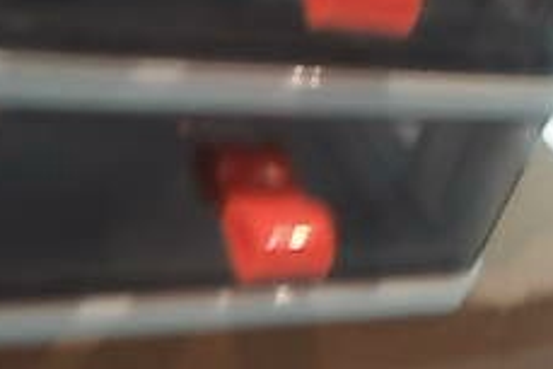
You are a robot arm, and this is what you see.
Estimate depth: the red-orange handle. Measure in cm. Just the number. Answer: 19.1
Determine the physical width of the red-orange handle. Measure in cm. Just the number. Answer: 2.0
